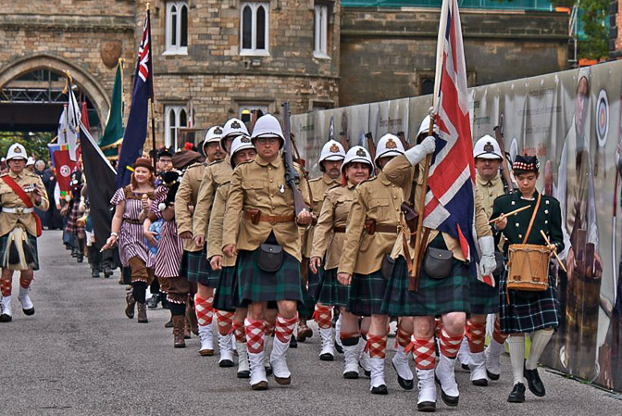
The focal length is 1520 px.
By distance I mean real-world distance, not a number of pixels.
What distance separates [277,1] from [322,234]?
33325 mm

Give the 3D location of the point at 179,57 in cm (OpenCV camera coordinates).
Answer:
(-391, -444, 4517)

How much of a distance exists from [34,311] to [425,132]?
784cm

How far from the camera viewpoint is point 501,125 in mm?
14219

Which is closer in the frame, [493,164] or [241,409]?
[241,409]

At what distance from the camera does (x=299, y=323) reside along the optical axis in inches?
590

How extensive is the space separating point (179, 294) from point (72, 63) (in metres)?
35.3

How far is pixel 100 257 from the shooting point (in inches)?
927

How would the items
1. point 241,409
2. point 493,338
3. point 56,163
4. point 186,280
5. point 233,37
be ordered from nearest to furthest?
point 241,409
point 493,338
point 186,280
point 56,163
point 233,37

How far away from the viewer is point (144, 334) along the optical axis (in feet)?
49.5

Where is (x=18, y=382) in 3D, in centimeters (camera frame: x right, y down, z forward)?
(-219, 130, 1145)

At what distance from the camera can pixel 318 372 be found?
12.3 m

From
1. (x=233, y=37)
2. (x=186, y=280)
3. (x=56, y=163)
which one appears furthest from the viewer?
(x=233, y=37)

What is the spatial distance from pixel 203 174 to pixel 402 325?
11.0 ft

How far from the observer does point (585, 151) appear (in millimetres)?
12244

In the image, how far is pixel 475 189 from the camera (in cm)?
1075

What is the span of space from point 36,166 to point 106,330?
21.4 metres

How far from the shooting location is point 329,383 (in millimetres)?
11600

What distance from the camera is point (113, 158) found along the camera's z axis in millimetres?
26024

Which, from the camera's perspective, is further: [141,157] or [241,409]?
[141,157]

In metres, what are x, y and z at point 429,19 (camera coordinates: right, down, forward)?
(3.72, -5.92, 47.85)

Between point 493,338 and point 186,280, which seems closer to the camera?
point 493,338

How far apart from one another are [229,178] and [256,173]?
50.6 inches
